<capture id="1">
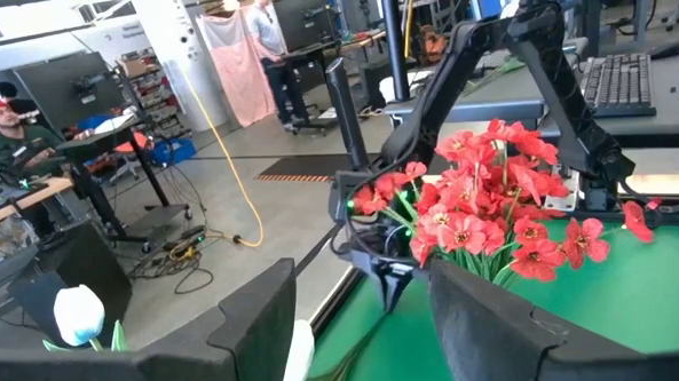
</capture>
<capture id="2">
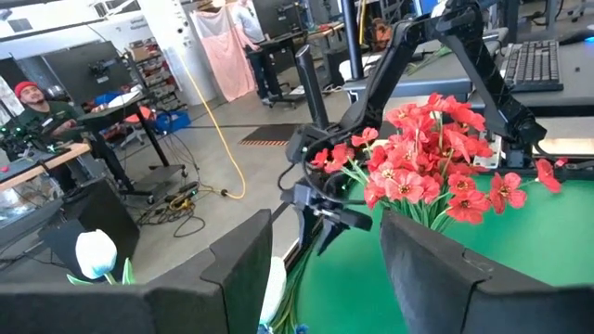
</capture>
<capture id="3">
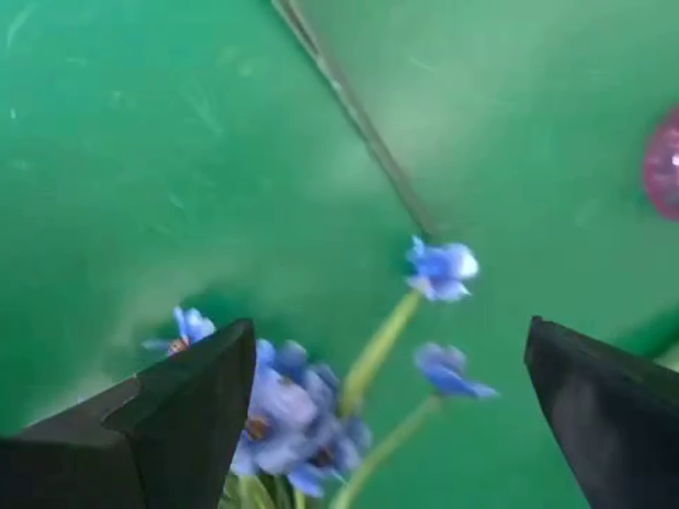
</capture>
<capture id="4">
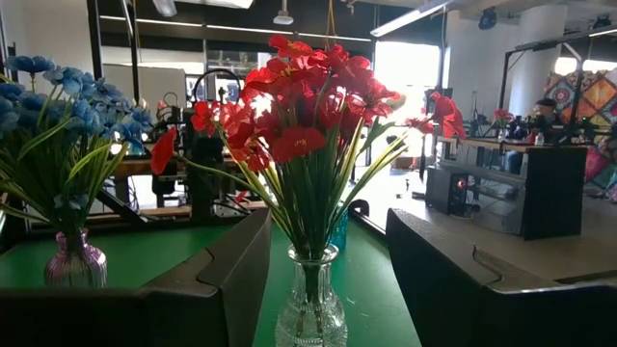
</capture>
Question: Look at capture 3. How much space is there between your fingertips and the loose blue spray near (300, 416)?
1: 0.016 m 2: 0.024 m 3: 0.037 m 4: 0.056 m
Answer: 4: 0.056 m

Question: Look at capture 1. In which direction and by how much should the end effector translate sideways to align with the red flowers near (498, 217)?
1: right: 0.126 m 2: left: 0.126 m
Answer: 1: right: 0.126 m

